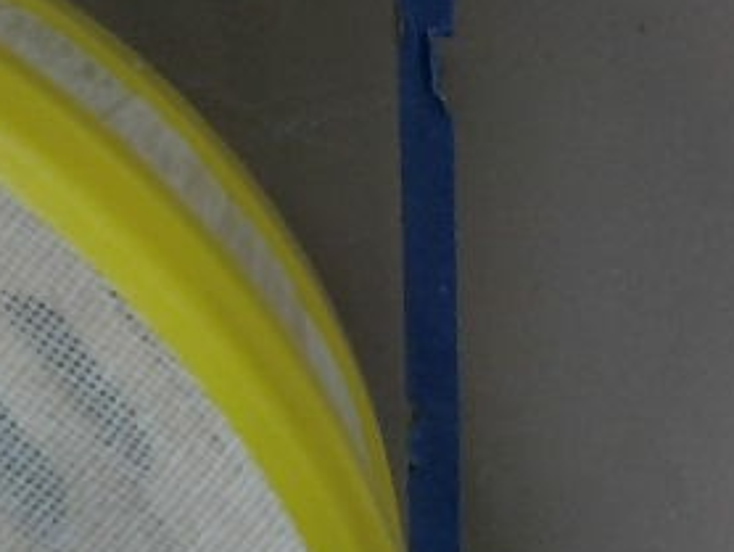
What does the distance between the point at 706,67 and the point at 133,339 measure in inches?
5.01

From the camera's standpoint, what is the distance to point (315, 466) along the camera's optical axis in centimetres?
11.9

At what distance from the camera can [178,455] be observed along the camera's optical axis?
15.3cm

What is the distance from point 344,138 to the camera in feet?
0.739

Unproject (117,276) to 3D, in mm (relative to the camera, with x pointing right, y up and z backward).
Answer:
(-23, 0, -110)

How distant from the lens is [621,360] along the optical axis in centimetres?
23.6

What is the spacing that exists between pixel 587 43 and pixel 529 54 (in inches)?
0.42

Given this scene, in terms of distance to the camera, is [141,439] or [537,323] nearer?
[141,439]

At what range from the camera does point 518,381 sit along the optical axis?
23.5cm

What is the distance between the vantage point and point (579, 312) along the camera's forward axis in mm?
233

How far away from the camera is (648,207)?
0.757 feet

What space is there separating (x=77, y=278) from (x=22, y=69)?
39mm

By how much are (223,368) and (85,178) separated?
21 millimetres

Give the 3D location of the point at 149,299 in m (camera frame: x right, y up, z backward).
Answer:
(-0.020, -0.002, -0.111)

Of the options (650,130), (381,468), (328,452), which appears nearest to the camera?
(328,452)

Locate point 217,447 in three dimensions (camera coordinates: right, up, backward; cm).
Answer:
(-1.9, -2.1, -15.2)

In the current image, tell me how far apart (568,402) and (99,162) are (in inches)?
5.69

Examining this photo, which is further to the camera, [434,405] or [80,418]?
[434,405]

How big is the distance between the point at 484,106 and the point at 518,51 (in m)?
0.011

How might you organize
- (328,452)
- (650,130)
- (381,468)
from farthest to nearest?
(650,130) → (381,468) → (328,452)

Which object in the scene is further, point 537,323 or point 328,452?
point 537,323

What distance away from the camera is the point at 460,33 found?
223 millimetres

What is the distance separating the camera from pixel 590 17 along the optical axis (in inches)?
8.82
